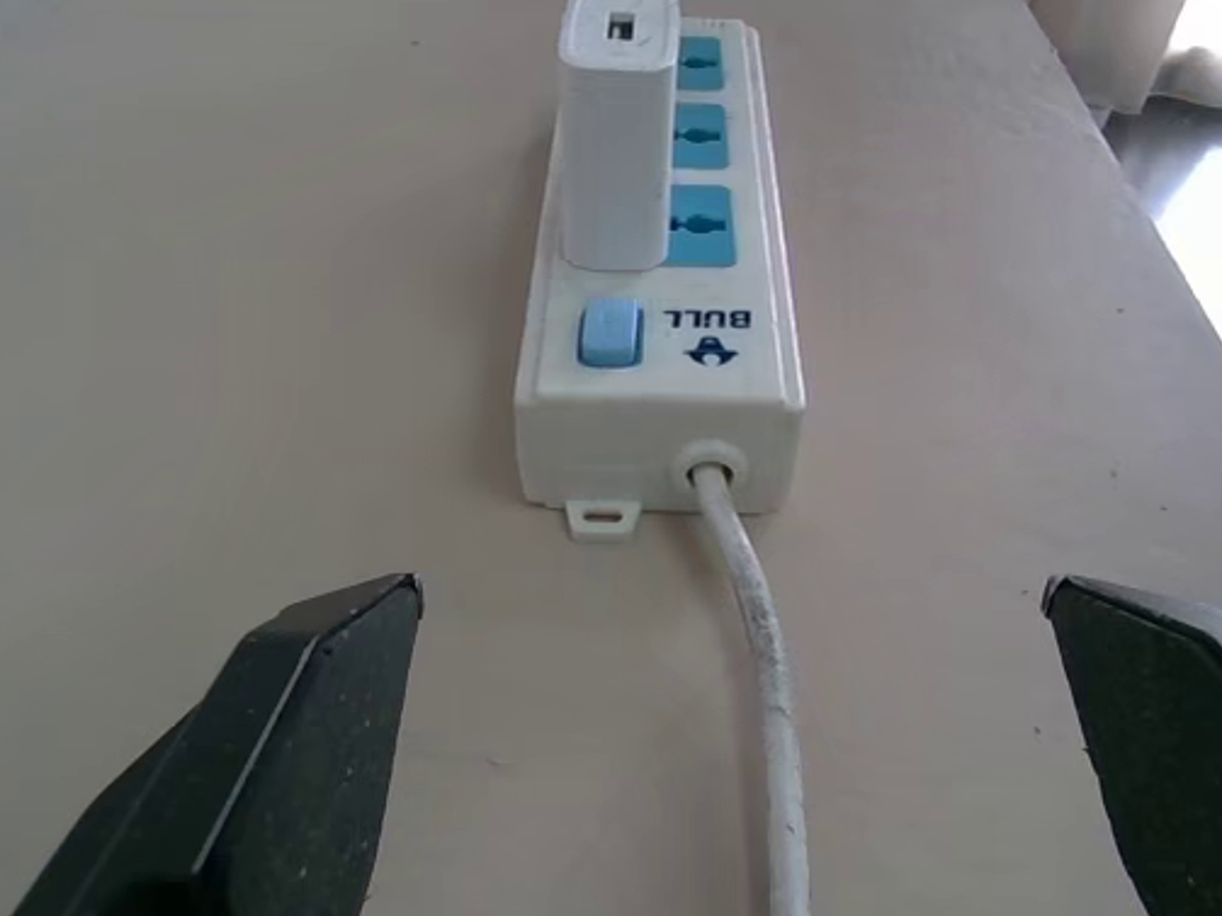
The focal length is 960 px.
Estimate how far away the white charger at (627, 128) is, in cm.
18.9
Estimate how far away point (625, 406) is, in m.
0.19
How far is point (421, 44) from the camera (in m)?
0.35
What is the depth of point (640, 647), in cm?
19.2
